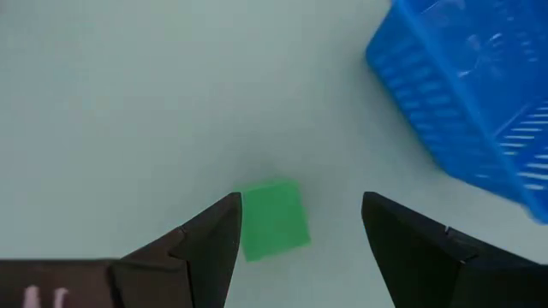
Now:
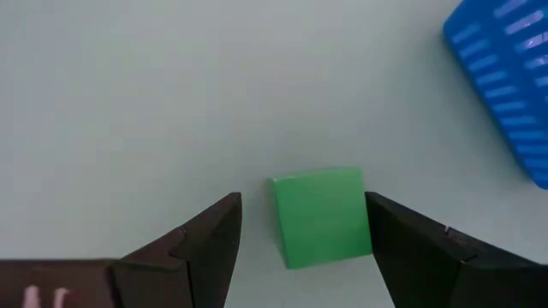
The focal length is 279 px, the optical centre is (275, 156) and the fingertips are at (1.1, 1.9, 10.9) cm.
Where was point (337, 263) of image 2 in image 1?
[284, 254]
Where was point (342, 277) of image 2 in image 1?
[289, 266]
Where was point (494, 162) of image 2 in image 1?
[412, 159]
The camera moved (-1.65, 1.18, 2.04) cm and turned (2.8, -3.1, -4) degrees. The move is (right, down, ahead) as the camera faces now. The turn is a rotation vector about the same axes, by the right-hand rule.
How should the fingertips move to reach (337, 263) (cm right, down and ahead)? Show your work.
In image 1: (284, 254)
Lens distortion: small
With the camera's turn undone = (284, 254) rotated by (-2.8, 3.1, 4) degrees = (292, 271)
Shift in x = 292 - 337 = -45 px
Pixels from centre = 292 - 275 = 17 px
Depth = (focal length · move right - pixels from centre · move ahead) / shift = (279 · (-1.65) - 17 · 2.04) / (-45) = (-460.35 - 34.68) / (-45) = -495.03 / (-45) = 11.0 cm
Right of the camera = (x - centre x) · depth / focal length = (337 - 275) · 11.0 / 279 = 2.4 cm
Down from the camera = (y - centre y) · depth / focal length = (263 - 156) · 11.0 / 279 = 4.2 cm
From the fingertips = (right, down, depth) - fingertips = (2.4, 4.2, 11.0) - (1.1, 1.9, 10.9) = (1.3, 2.3, 0.1) cm
Between the fingers? no
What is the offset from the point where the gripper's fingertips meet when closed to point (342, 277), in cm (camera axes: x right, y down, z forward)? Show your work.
In image 1: (289, 266)
Lens distortion: small
With the camera's turn undone = (289, 266) rotated by (-2.8, 3.1, 4) degrees = (296, 284)
Shift in x = 296 - 342 = -46 px
Pixels from centre = 296 - 275 = 21 px
Depth = (focal length · move right - pixels from centre · move ahead) / shift = (279 · (-1.65) - 21 · 2.04) / (-46) = (-460.35 - 42.84) / (-46) = -503.19 / (-46) = 10.9 cm
Right of the camera = (x - centre x) · depth / focal length = (342 - 275) · 10.9 / 279 = 2.6 cm
Down from the camera = (y - centre y) · depth / focal length = (277 - 156) · 10.9 / 279 = 4.7 cm
From the fingertips = (right, down, depth) - fingertips = (2.6, 4.7, 10.9) - (1.1, 1.9, 10.9) = (1.5, 2.8, 0.0) cm
Between the fingers? no
